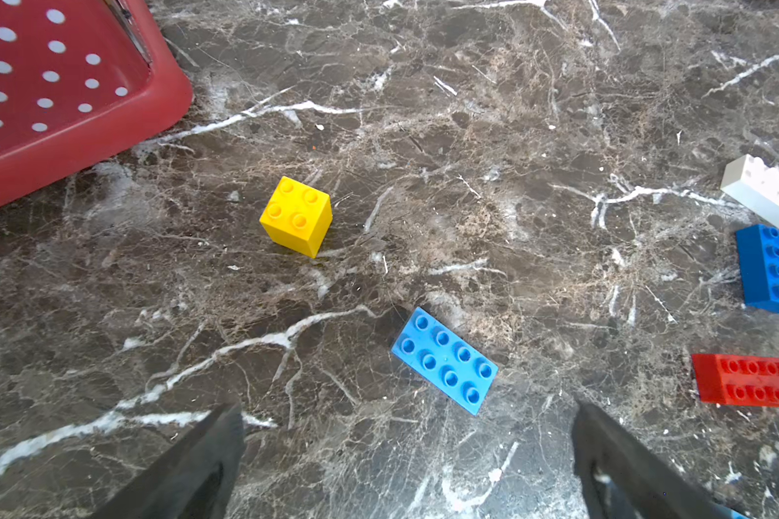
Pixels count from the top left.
If the image is rotated 180 degrees, which side of the small blue brick at column 432, row 351 does the yellow brick at column 297, row 214 end up on: left or right?
Answer: Right
To guide a person at the camera from the small blue brick at column 432, row 351 to the yellow brick at column 297, row 214, do I say go right or left?
Answer: Left
Measuring distance in pixels from the image's bottom edge, which of the yellow brick at column 297, row 214 or the small blue brick at column 432, row 351 is farther?
Answer: The yellow brick
